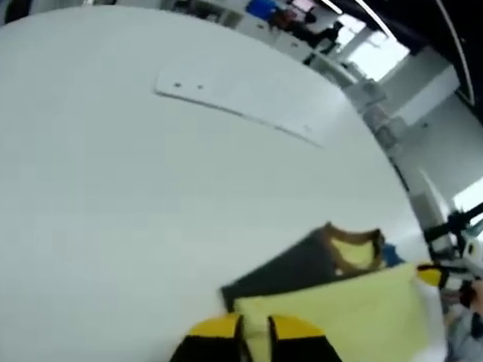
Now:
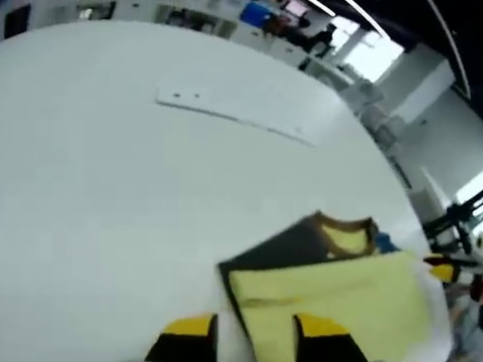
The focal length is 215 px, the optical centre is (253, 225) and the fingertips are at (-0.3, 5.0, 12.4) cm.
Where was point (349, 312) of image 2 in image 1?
[354, 329]
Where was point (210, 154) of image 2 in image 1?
[213, 154]
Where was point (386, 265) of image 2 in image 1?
[391, 280]
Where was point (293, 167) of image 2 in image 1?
[301, 171]
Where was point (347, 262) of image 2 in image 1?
[355, 280]
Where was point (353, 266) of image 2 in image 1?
[361, 284]
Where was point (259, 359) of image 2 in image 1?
out of view
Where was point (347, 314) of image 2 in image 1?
[352, 331]
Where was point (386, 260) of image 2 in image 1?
[392, 275]
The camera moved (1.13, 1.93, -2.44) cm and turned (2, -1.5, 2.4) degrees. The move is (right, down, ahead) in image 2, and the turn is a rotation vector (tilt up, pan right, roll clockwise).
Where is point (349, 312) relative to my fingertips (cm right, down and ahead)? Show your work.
In image 1: (354, 329)
Lens distortion: too large to triangulate
Depth ≈ 21.2 cm
Right of the camera ≈ 10.9 cm
Down from the camera ≈ 9.8 cm
Offset = (right, down, depth) - fingertips = (10.9, 9.8, 21.2) - (-0.3, 5.0, 12.4) = (11.2, 4.8, 8.8) cm
Between the fingers? no
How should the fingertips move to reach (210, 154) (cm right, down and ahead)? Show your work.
In image 1: (213, 154)
Lens distortion: too large to triangulate
Depth ≈ 23.3 cm
Right of the camera ≈ -4.9 cm
Down from the camera ≈ -8.2 cm
Offset = (right, down, depth) - fingertips = (-4.9, -8.2, 23.3) - (-0.3, 5.0, 12.4) = (-4.6, -13.2, 10.9) cm
Between the fingers? no
